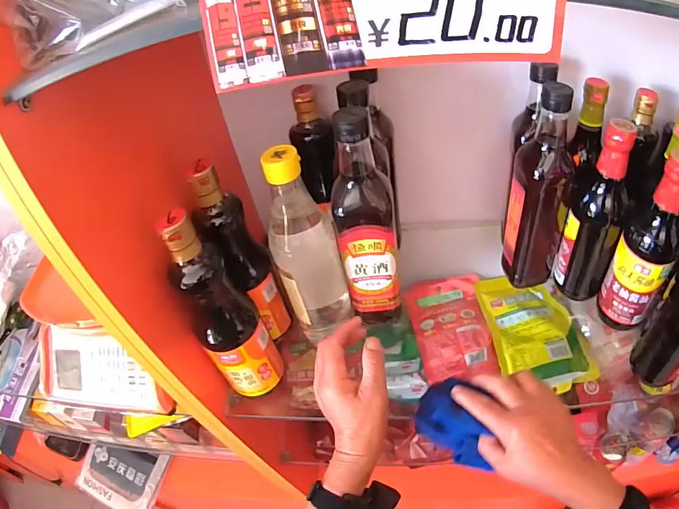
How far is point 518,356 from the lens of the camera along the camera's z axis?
59.1 centimetres

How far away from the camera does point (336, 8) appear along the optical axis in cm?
15.9

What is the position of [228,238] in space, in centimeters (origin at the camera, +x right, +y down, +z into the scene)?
(-10.8, -1.6, 41.8)

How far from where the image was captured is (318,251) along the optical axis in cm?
43.2

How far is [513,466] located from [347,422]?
0.16 m

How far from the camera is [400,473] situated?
4.518ft

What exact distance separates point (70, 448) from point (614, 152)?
4.053 ft

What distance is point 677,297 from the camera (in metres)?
0.32

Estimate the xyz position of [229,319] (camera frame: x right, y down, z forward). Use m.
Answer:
(-0.102, 0.057, 0.392)

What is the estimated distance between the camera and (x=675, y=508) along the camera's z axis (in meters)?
0.79

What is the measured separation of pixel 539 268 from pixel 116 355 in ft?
1.78

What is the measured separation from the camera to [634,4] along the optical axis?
131 mm

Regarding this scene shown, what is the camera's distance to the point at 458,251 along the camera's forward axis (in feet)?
2.24

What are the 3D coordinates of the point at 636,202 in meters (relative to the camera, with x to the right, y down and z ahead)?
(0.336, -0.067, 0.418)

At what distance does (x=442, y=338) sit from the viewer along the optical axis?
638 millimetres
